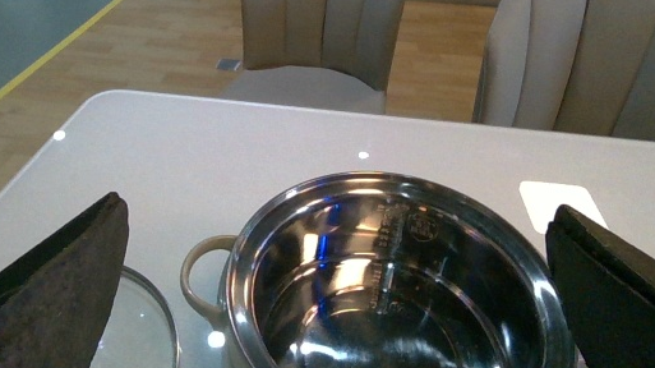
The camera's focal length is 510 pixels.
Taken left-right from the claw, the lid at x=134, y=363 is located 0.143 m left.
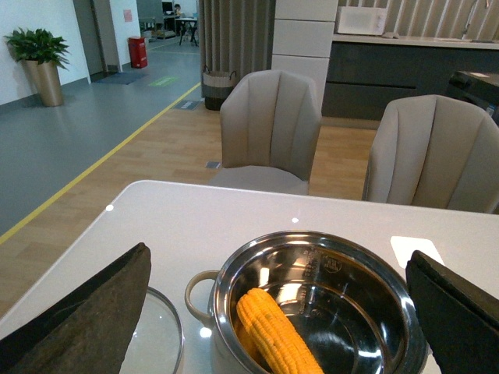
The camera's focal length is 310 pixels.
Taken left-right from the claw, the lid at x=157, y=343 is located 0.141 m left.
